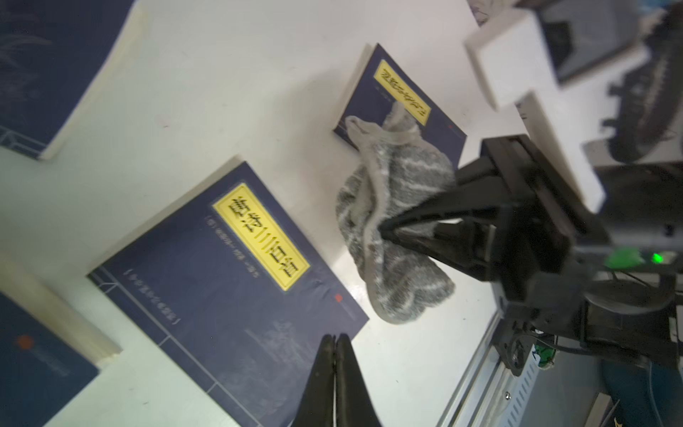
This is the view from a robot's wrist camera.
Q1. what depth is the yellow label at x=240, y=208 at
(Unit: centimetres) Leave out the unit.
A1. 21

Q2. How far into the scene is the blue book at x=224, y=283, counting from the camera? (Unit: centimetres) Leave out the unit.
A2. 20

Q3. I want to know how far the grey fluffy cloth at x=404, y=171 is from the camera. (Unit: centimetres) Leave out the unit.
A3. 16

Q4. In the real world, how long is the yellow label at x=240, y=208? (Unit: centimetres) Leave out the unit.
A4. 10

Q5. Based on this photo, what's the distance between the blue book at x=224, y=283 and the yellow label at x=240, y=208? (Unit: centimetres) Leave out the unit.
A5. 6

